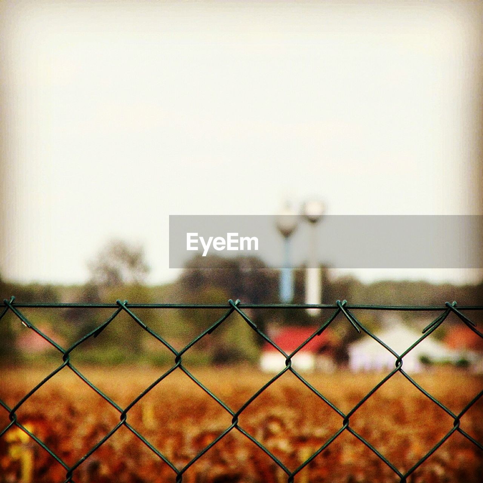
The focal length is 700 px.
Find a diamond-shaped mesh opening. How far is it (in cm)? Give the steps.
Location: (67, 416)
Edge pixels: (27, 399), (108, 431)
Size in pixels = √((108 - 27)² + (431 - 399)²) = 87 px
Actual size ≈ 5.5 cm
Distance from the camera = focal length · actual size / size in pixels = 700 · 5.5 / 87 = 44.3 cm
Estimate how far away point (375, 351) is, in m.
0.505
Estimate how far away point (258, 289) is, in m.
0.403
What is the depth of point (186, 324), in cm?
44.7
